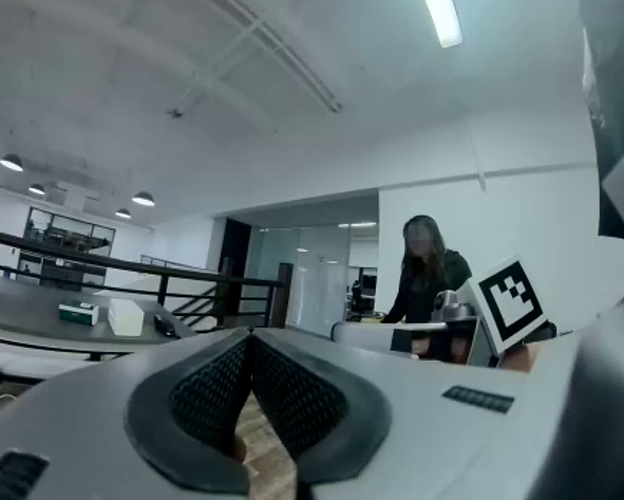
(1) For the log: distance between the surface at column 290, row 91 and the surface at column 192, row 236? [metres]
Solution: Approximately 4.04 m.
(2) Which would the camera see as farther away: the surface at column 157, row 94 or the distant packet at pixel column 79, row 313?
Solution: The surface at column 157, row 94.
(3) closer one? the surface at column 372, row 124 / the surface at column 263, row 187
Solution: The surface at column 372, row 124.
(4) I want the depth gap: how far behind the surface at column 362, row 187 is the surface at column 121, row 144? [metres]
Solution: Approximately 0.91 m.
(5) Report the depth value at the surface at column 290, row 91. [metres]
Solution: Approximately 2.67 m.
